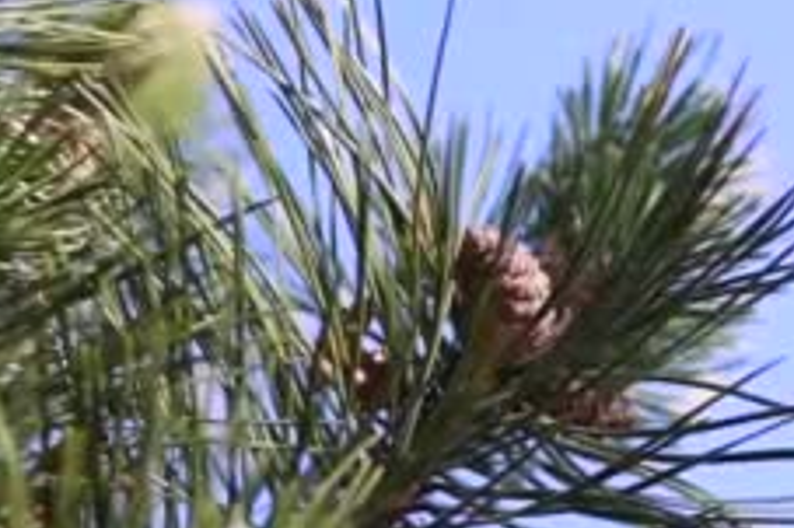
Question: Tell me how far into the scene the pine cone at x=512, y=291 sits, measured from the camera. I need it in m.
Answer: 1.25 meters.

